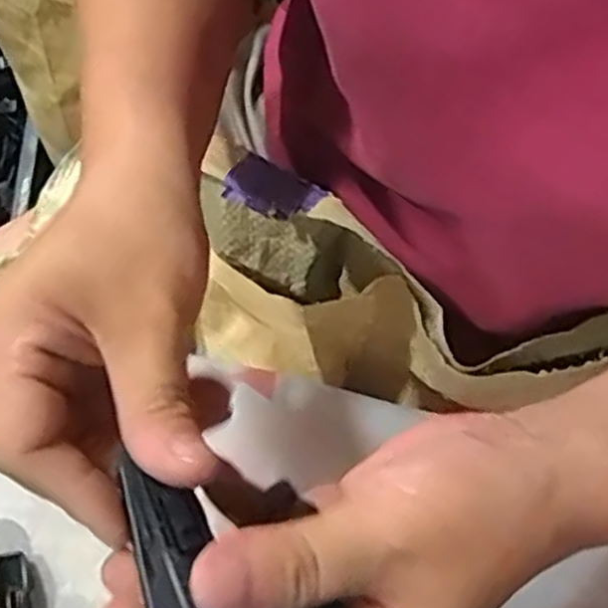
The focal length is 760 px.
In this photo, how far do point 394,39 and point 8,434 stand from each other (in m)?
0.169

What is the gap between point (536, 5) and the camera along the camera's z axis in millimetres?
217

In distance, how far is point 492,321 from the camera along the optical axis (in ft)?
1.144

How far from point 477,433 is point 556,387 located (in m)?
0.110

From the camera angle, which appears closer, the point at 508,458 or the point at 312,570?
the point at 312,570

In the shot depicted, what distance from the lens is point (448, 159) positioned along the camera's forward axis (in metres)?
0.281

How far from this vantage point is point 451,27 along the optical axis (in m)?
0.233

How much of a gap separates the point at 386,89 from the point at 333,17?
1.20 inches

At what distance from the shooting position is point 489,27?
22.8 cm

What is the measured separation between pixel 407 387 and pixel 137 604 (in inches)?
10.00

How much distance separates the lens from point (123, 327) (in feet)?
0.678

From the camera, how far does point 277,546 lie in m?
0.178

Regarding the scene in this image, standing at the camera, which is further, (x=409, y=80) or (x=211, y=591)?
(x=409, y=80)

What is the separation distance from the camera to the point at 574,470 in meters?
0.217

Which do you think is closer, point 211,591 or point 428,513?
point 211,591

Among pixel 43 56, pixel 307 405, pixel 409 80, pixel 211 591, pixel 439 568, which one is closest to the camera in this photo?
pixel 211 591

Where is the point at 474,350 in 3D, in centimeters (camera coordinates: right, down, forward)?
(8.1, 2.3, 36.9)

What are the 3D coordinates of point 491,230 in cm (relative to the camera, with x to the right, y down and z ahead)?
(7.2, -2.9, 30.1)

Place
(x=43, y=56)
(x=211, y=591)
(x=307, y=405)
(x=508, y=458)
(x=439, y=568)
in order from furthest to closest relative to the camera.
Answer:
1. (x=43, y=56)
2. (x=307, y=405)
3. (x=508, y=458)
4. (x=439, y=568)
5. (x=211, y=591)

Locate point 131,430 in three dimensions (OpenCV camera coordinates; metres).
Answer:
(-0.046, 0.034, 0.200)

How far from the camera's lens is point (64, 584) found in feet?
1.119

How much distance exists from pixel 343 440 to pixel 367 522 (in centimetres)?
17.0

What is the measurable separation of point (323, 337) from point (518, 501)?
185mm
